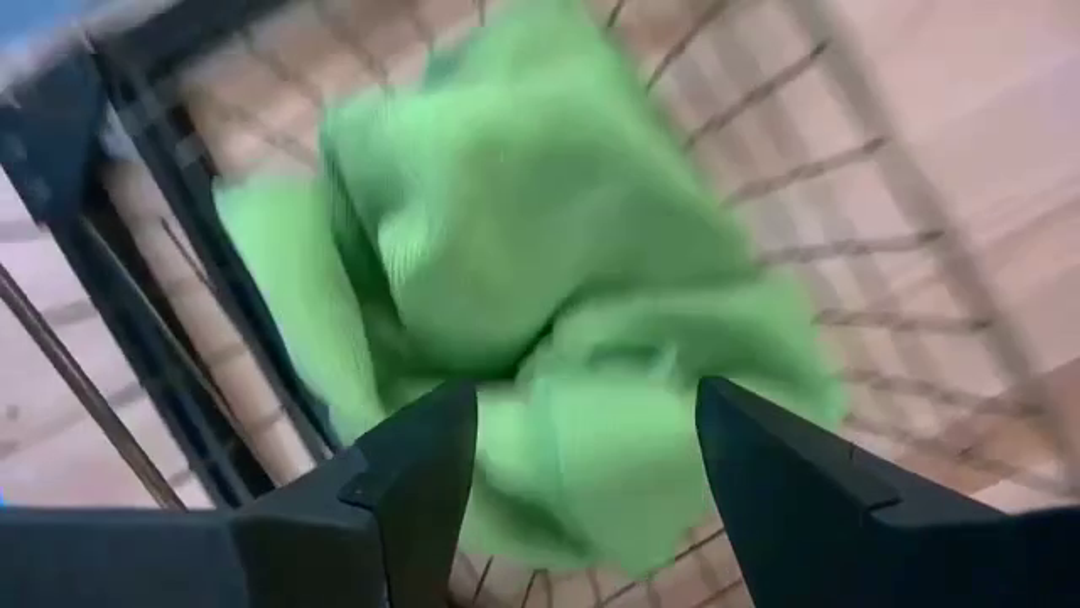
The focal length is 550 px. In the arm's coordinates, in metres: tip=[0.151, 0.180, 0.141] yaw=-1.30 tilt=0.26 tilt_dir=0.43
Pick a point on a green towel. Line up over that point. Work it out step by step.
Green towel: at (508, 247)
Spot straight below the gripper: (584, 347)
Offset right in the picture ≈ -0.024 m
Offset up in the picture ≈ 0.034 m
Picture right, in the arm's axes = (cos(yaw), sin(yaw)) = (cos(-1.30), sin(-1.30)) = (0.267, -0.964)
Picture up, in the arm's axes = (-sin(yaw), cos(yaw)) = (0.964, 0.267)
Move = offset right · picture right + offset up · picture up = -0.024 · (0.267, -0.964) + 0.034 · (0.964, 0.267) = (0.026, 0.032) m
Target = tip + move = (0.151, 0.180) + (0.026, 0.032) = (0.177, 0.212) m
Length of the move = √(0.026² + 0.032²) = 0.041 m
Lined up to begin with (within 0.02 m)? 0.041 ≥ 0.02, so no
